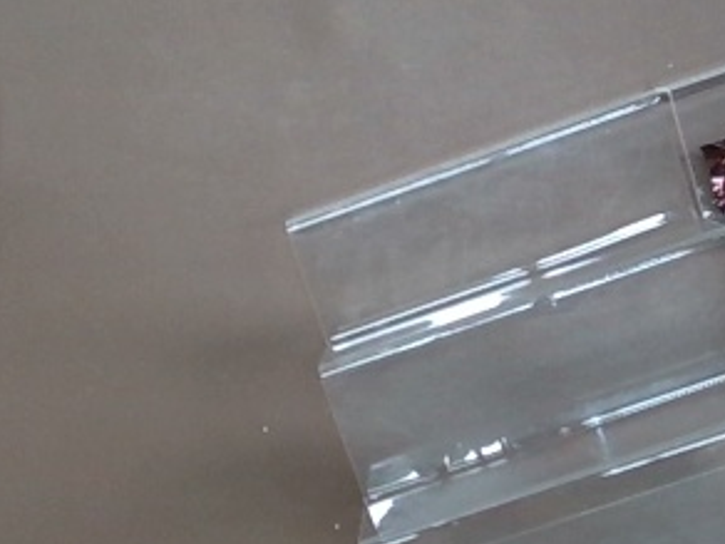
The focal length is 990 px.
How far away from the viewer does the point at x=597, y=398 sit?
Maybe 58.9 cm.
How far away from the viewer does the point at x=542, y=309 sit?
Maybe 58.0 cm.
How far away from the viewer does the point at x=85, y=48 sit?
Maybe 59.0 cm.
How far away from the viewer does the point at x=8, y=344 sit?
Maybe 61.6 cm.
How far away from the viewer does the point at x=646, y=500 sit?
Maybe 50.1 cm.
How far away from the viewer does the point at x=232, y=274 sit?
Maybe 59.9 cm.
